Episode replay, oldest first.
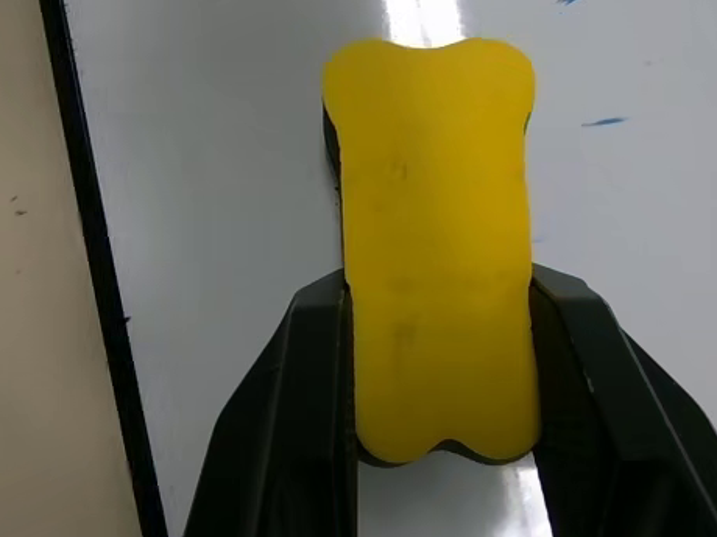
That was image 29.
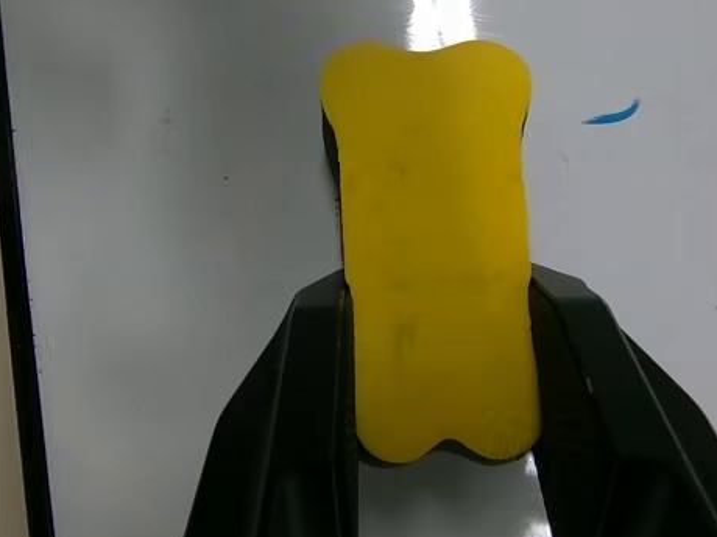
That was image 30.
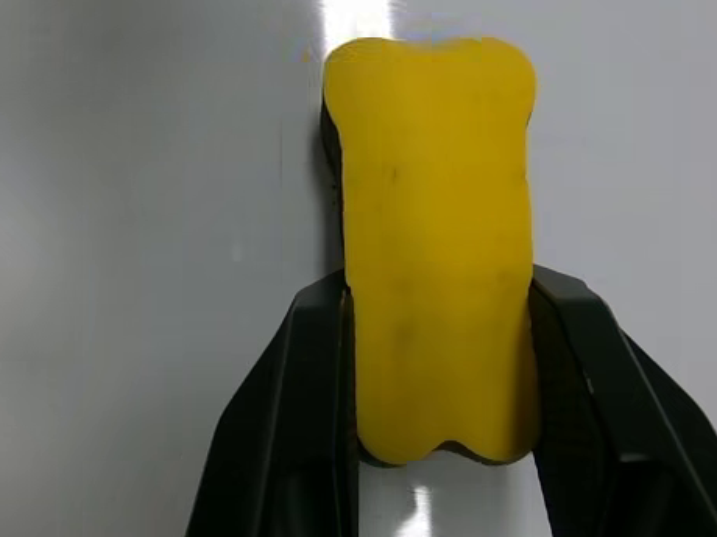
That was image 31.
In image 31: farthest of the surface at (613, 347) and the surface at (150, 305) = surface at (150, 305)
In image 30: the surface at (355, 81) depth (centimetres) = 10
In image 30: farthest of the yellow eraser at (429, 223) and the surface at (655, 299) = surface at (655, 299)
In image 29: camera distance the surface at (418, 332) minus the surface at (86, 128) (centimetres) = -3
